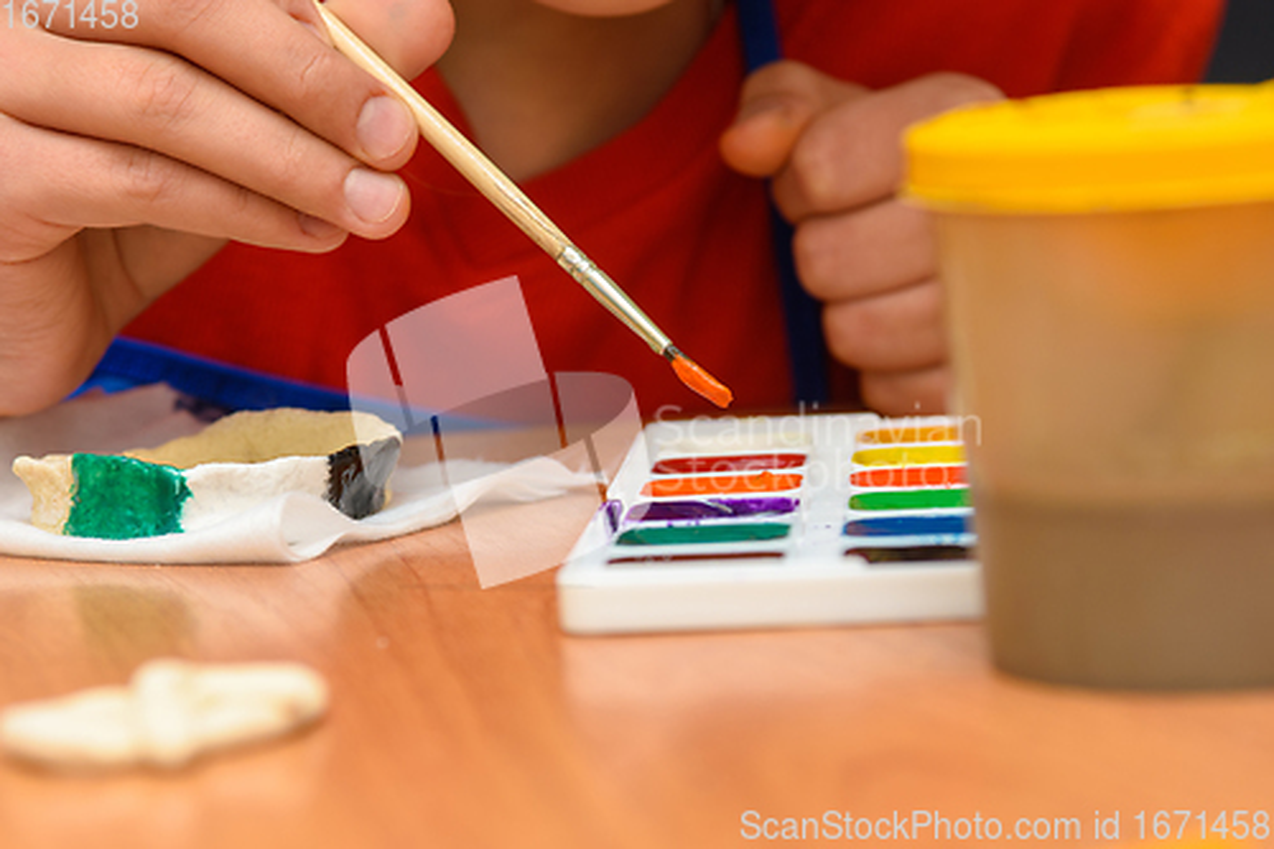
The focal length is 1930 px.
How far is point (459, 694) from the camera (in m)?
0.392
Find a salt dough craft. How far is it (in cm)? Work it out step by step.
Location: (217, 475)
Endpoints: (34, 500), (401, 444)
Size in the image = √((401 − 34)² + (500 − 444)²) = 371 px
Actual size ≈ 9.3 cm
Depth = focal length × actual size ÷ size in the image = 1930 × 9.3 ÷ 371 = 48.4 cm
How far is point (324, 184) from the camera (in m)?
0.492
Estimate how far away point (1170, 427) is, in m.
0.368
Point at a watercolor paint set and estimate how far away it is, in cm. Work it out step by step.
Location: (778, 529)
Endpoints: (574, 549), (966, 508)
Size in the image = √((966 − 574)² + (549 − 508)²) = 394 px
Actual size ≈ 9.1 cm
Depth = focal length × actual size ÷ size in the image = 1930 × 9.1 ÷ 394 = 44.6 cm
